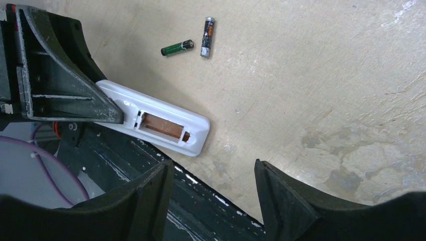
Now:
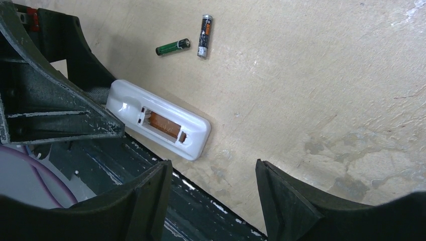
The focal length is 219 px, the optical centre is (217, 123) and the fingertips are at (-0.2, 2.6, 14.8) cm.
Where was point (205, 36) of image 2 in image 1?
[208, 37]
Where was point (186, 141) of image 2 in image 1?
[190, 140]
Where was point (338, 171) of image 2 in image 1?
[334, 164]
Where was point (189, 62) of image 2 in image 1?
[193, 61]
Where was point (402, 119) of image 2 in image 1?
[393, 113]
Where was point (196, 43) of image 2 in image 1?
[199, 44]
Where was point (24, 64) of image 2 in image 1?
[47, 55]
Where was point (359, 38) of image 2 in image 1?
[352, 38]
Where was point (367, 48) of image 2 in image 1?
[360, 48]
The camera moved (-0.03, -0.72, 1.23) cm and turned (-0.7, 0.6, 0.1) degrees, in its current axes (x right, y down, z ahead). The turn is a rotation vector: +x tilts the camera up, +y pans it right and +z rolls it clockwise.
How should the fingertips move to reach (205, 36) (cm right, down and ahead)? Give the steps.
In image 1: (208, 37)
Lens distortion: small
Corrected for the turn = (208, 37) rotated by (0.7, -0.6, -0.1) degrees = (205, 34)
Disparity in y = 34 - 36 = -2 px, too small to triangulate
Depth by eye ≈ 22.6 cm
Right of the camera = (x - centre x) * depth / focal length = (205 - 217) * 22.6 / 219 = -1.2 cm
Down from the camera = (y - centre y) * depth / focal length = (36 - 123) * 22.6 / 219 = -9.0 cm
From the fingertips = (right, down, depth) - fingertips = (-1.2, -9.0, 22.6) - (-0.2, 2.6, 14.8) = (-1.0, -11.6, 7.8) cm
Would closing now pinch that exact spot? no
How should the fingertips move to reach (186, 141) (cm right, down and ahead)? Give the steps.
In image 1: (190, 140)
Lens distortion: small
Corrected for the turn = (190, 140) rotated by (0.7, -0.6, -0.1) degrees = (188, 137)
Disparity in y = 137 - 141 = -4 px, too small to triangulate
Depth by eye ≈ 23.2 cm
Right of the camera = (x - centre x) * depth / focal length = (186 - 217) * 23.2 / 219 = -3.3 cm
Down from the camera = (y - centre y) * depth / focal length = (141 - 123) * 23.2 / 219 = 1.9 cm
From the fingertips = (right, down, depth) - fingertips = (-3.3, 1.9, 23.2) - (-0.2, 2.6, 14.8) = (-3.1, -0.7, 8.4) cm
Would closing now pinch that exact spot? no
